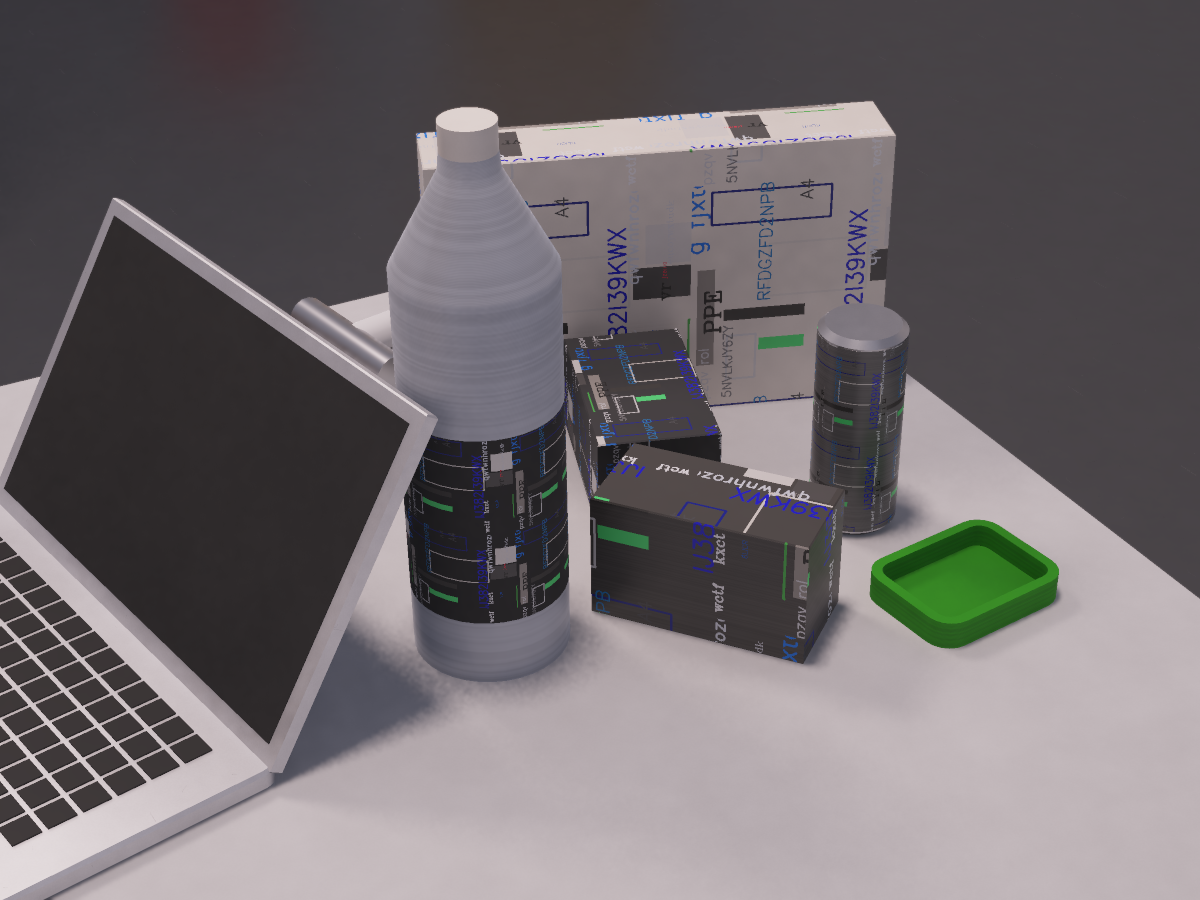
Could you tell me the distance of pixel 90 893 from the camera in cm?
98.2

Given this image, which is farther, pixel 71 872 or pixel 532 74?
pixel 532 74

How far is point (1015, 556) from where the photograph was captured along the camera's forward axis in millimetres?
1192

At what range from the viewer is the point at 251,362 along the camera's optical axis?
3.621 feet

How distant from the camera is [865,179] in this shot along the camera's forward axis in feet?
4.211

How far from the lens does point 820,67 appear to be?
3686mm

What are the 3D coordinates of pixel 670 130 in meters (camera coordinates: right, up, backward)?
(0.044, 0.200, -1.279)

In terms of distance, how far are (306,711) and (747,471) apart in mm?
284

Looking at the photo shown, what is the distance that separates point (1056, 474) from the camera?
254.3 cm

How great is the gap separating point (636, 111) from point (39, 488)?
2.417m

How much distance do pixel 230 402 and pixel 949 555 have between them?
427 millimetres

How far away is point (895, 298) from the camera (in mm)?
2938

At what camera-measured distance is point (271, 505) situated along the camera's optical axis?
3.517ft

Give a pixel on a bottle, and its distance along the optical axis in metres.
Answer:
(487,413), 1.023 metres

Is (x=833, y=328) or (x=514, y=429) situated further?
(x=833, y=328)

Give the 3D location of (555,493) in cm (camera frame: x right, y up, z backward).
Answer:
(-2.3, -2.3, -107.5)

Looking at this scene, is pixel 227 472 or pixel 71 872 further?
pixel 227 472

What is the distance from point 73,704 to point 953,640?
0.479 m
